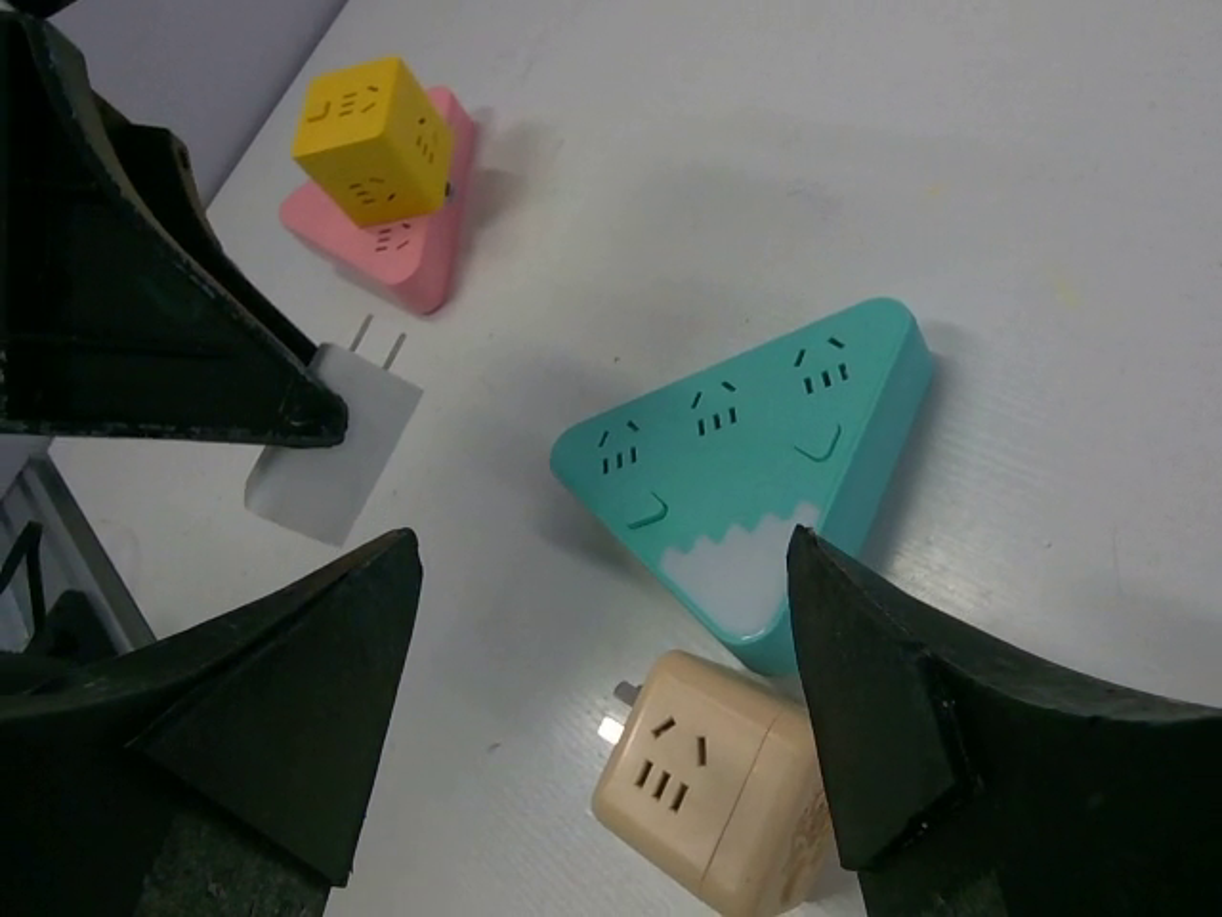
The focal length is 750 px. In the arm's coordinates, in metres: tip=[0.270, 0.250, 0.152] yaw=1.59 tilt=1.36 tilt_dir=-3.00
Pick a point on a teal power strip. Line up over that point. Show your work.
Teal power strip: at (783, 438)
Spot straight below the gripper: (768, 636)
Gap right in the image ~ 0.007 m
Gap up in the image ~ 0.069 m
Image right, in the arm's axes = (cos(yaw), sin(yaw)) = (cos(1.59), sin(1.59)) = (-0.019, 1.000)
Image up, in the arm's axes = (-sin(yaw), cos(yaw)) = (-1.000, -0.019)
Move = gap right * image right + gap up * image up = 0.007 * (-0.019, 1.000) + 0.069 * (-1.000, -0.019) = (-0.069, 0.006) m
New position = tip + move = (0.270, 0.250) + (-0.069, 0.006) = (0.201, 0.256) m
Distance to move = sqrt((-0.069)**2 + 0.006**2) = 0.069 m
Lined up before moving (within 0.02 m)? 0.069 >= 0.02, so no
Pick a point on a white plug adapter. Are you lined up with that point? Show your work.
White plug adapter: at (711, 784)
Spot straight below the gripper: (768, 636)
Gap right in the image ~ -0.018 m
Gap up in the image ~ -0.040 m
Image right, in the arm's axes = (cos(yaw), sin(yaw)) = (cos(1.59), sin(1.59)) = (-0.019, 1.000)
Image up, in the arm's axes = (-sin(yaw), cos(yaw)) = (-1.000, -0.019)
Move = gap right * image right + gap up * image up = -0.018 * (-0.019, 1.000) + (-0.040) * (-1.000, -0.019) = (0.040, -0.017) m
New position = tip + move = (0.270, 0.250) + (0.040, -0.017) = (0.310, 0.233) m
Distance to move = sqrt(0.040**2 + (-0.017)**2) = 0.043 m
Lined up (within 0.02 m)? 0.043 >= 0.02, so no
